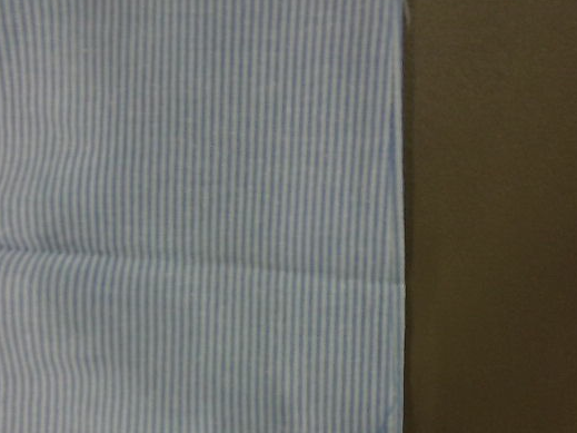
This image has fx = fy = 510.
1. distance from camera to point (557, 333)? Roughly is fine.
14 cm
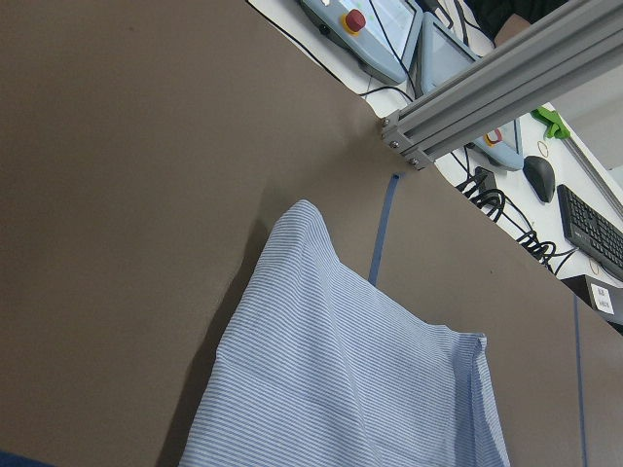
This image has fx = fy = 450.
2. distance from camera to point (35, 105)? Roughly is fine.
28 cm
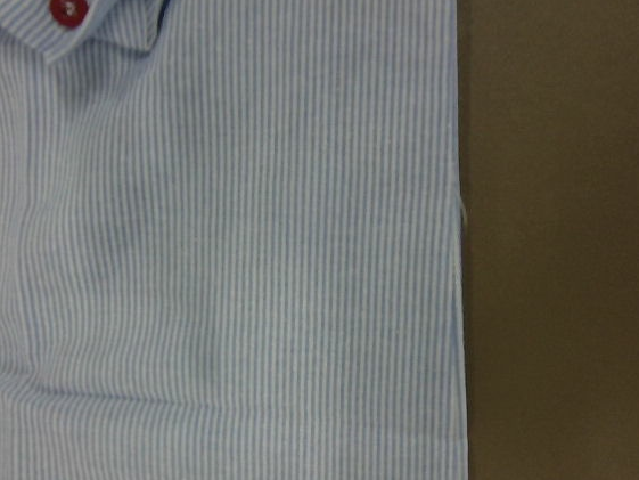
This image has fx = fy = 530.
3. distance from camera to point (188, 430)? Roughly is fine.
19 cm
